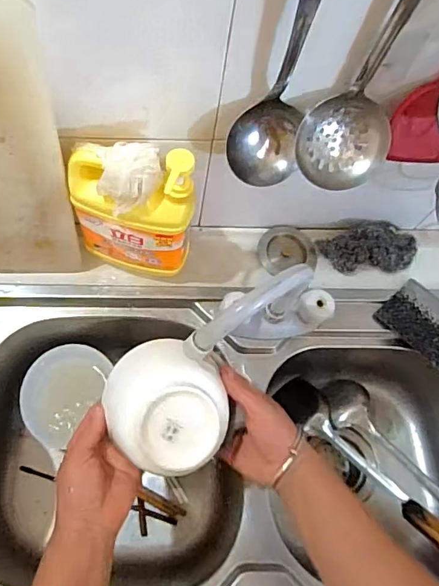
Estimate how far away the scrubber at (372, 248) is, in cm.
67.7
